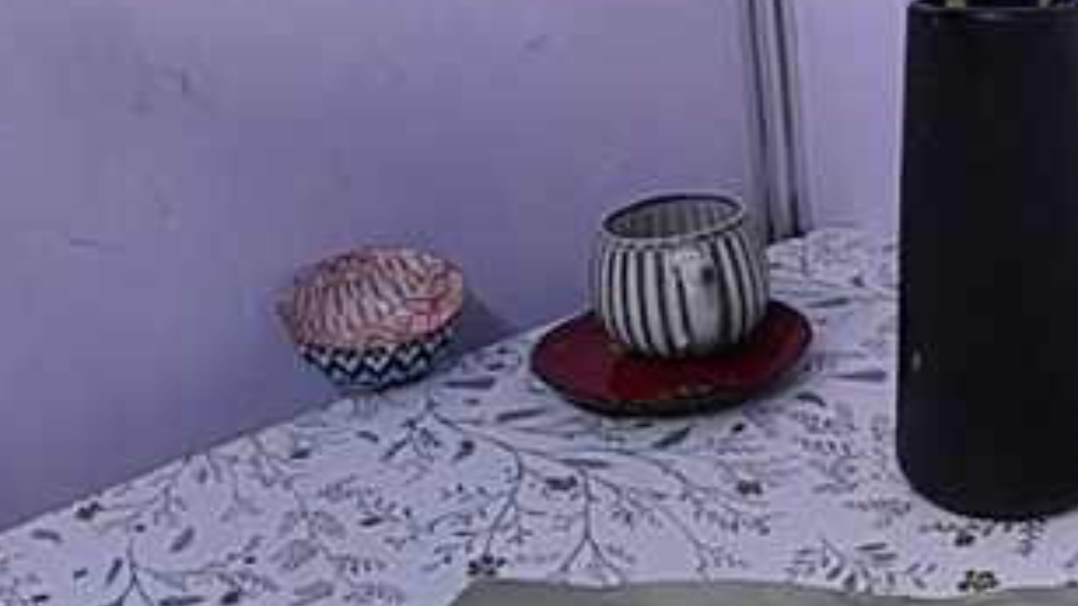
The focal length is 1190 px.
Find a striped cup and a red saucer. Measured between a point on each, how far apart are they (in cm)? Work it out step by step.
Striped cup: at (680, 278), depth ≈ 62.4 cm
Red saucer: at (610, 383), depth ≈ 64.8 cm
Gap in the image plane ≈ 6.6 cm
Depth gap = 64.8 − 62.4 = 2.4 cm
Distance = √(gap in the image plane² + depth gap²) = √(6.6² + 2.4²) = 7.0 cm
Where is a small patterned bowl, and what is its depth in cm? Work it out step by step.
Location: (369, 317)
Edge pixels: (287, 336), (466, 300)
Size in pixels = √((466 − 287)² + (336 − 300)²) = 183 px
Actual size ≈ 10.9 cm
Distance = focal length × actual size / size in pixels = 1190 × 10.9 / 183 = 70.9 cm
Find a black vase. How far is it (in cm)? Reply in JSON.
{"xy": [1006, 288], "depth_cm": 44.6}
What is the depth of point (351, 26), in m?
0.698
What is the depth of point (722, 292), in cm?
63.3
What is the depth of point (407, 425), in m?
0.655
